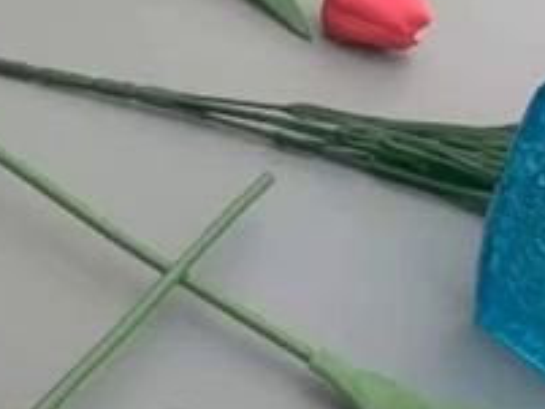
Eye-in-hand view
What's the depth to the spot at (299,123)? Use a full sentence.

The estimated depth of the spot at (299,123) from the camera is 33.6 cm.

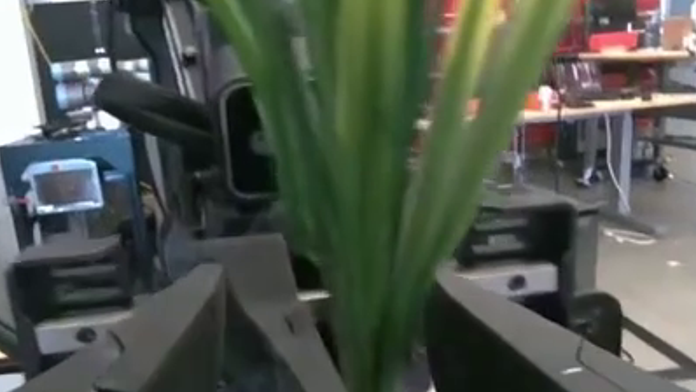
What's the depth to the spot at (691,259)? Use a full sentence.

The estimated depth of the spot at (691,259) from the camera is 311.0 cm.

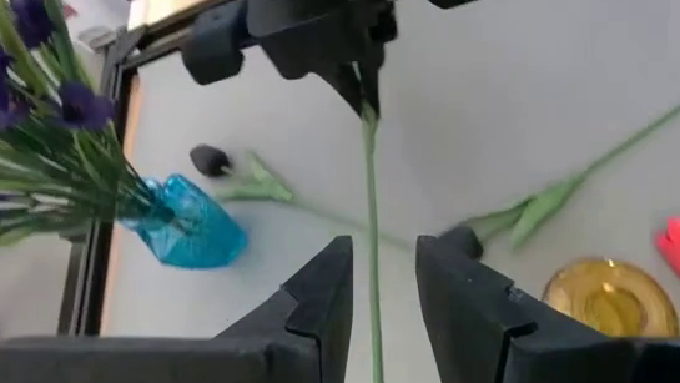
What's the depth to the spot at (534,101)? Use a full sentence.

The estimated depth of the spot at (534,101) from the camera is 37.8 cm.

